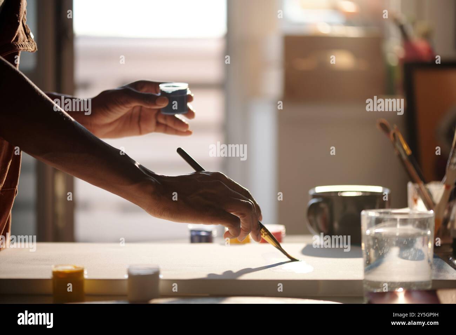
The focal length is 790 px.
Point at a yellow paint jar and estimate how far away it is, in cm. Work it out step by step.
Pixel: (68, 283)
Endpoints: (67, 302), (68, 265)
Span in the image = √((68 − 67)² + (302 − 265)²) = 37 px
Physical span ≈ 3.9 cm
Depth = focal length × physical span ÷ span in the image = 790 × 3.9 ÷ 37 = 83.3 cm
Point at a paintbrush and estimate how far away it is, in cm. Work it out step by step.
Pixel: (261, 227)
Endpoints: (178, 148), (298, 260)
Span in the image = √((298 − 178)² + (260 − 148)²) = 164 px
Physical span ≈ 20.0 cm
Depth = focal length × physical span ÷ span in the image = 790 × 20.0 ÷ 164 = 96.3 cm
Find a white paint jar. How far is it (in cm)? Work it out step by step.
Pixel: (143, 282)
Endpoints: (138, 301), (147, 264)
Span in the image = √((147 − 138)² + (301 − 264)²) = 38 px
Physical span ≈ 4.0 cm
Depth = focal length × physical span ÷ span in the image = 790 × 4.0 ÷ 38 = 83.2 cm
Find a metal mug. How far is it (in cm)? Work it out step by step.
Pixel: (343, 209)
Endpoints: (308, 219), (389, 195)
Span in the image = √((389 − 308)² + (219 − 195)²) = 84 px
Physical span ≈ 11.5 cm
Depth = focal length × physical span ÷ span in the image = 790 × 11.5 ÷ 84 = 108.2 cm
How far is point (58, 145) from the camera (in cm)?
82.7
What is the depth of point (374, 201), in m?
1.07
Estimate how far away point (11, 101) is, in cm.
81.6
